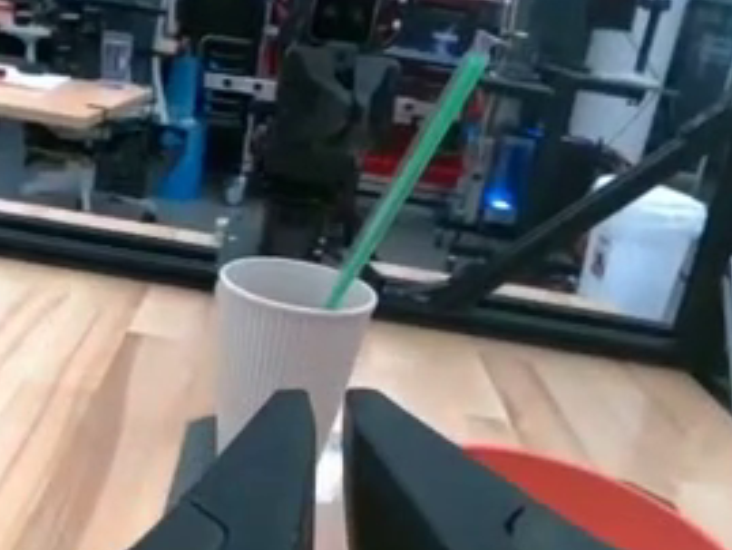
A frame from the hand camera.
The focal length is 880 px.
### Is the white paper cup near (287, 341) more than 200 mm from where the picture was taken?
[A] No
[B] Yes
B

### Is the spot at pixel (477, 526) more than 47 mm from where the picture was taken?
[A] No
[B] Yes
B

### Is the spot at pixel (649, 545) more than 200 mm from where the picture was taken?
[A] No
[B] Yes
B

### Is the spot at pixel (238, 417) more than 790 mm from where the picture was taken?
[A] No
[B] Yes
A

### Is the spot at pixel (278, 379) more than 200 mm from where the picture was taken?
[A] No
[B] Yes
B

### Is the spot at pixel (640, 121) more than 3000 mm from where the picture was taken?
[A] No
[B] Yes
B

